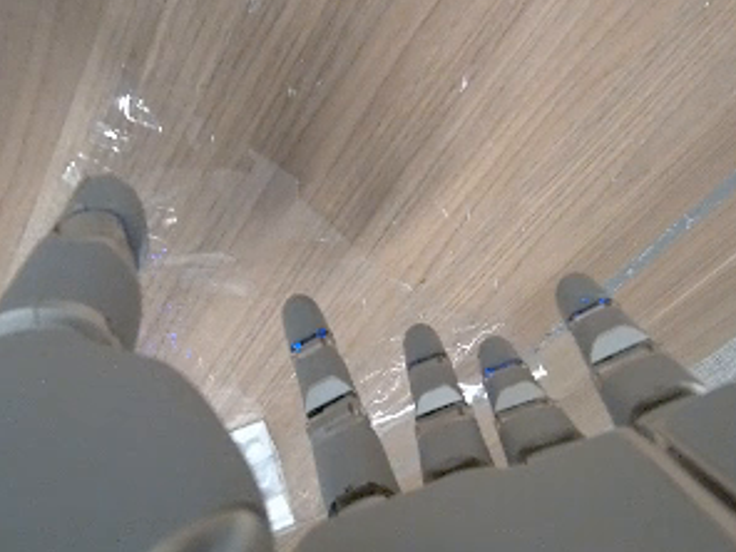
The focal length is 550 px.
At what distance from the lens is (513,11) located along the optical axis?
0.23 metres

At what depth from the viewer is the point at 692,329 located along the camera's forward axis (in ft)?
1.65

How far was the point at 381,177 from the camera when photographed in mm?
257

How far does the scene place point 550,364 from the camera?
460mm

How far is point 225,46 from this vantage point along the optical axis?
0.633 ft

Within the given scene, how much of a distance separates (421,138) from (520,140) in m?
0.05

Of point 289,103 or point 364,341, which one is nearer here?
point 289,103

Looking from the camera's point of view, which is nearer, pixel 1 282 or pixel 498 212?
pixel 1 282

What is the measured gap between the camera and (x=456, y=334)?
1.227ft

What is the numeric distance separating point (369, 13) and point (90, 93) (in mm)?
98

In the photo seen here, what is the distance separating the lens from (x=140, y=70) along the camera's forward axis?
188mm

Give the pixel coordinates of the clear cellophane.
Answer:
(207, 200)

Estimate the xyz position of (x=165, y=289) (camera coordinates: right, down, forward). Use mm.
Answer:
(-95, 7, 254)

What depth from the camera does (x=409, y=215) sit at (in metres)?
0.28

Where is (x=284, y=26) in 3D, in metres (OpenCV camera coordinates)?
(-0.029, -0.076, 0.196)

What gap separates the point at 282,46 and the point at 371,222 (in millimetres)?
94

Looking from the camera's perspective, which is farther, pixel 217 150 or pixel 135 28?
pixel 217 150

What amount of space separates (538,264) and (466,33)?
0.17m
